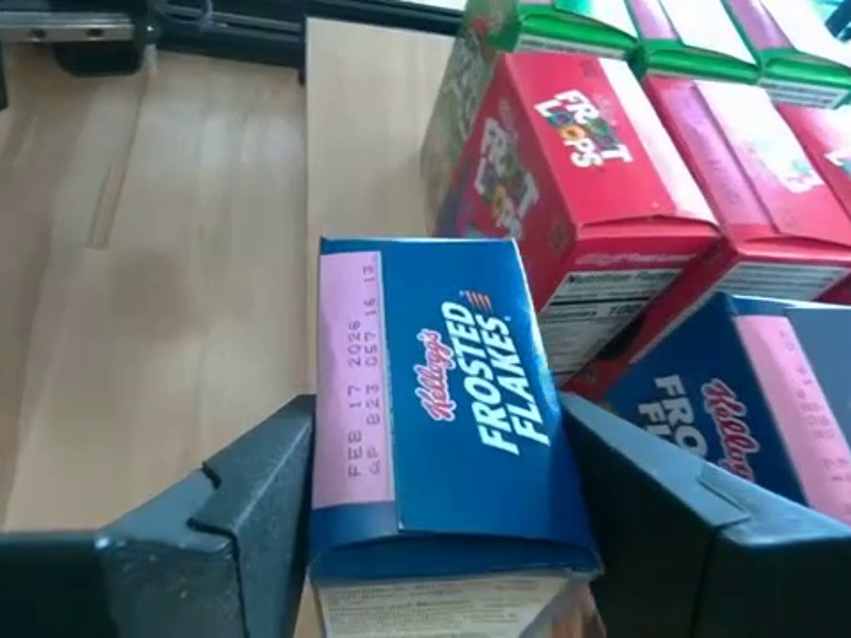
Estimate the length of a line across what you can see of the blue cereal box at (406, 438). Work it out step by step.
True size ≈ 3.8 cm
Edges: (316, 438), (564, 438)
Size in pixels = 564 - 316 = 248 px
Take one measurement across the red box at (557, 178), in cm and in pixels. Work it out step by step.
True size ≈ 7.8 cm
Edges: (487, 94), (654, 294)
Size in pixels = √((654 - 487)² + (294 - 94)²) = 261 px
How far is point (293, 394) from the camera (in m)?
0.276
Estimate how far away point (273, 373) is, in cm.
28.0
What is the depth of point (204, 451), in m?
0.254
